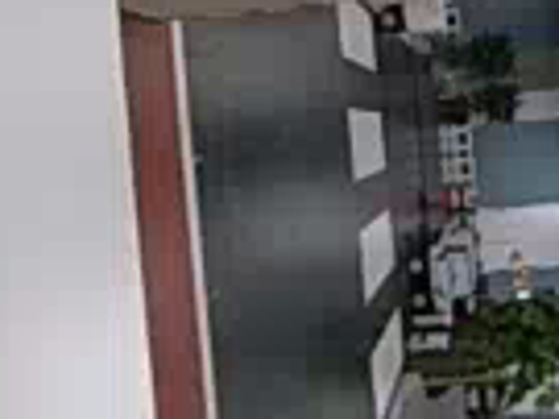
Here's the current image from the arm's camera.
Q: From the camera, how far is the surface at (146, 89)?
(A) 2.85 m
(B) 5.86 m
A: (A)
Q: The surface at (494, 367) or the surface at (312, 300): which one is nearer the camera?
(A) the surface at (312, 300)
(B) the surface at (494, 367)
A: (A)
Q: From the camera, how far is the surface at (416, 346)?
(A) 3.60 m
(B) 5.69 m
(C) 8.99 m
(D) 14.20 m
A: (C)
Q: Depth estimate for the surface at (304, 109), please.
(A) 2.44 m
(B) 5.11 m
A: (B)
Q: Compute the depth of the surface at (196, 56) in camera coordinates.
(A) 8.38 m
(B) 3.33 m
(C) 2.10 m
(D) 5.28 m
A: (B)
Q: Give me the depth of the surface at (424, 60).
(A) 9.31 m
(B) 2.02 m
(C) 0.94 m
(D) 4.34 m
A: (A)
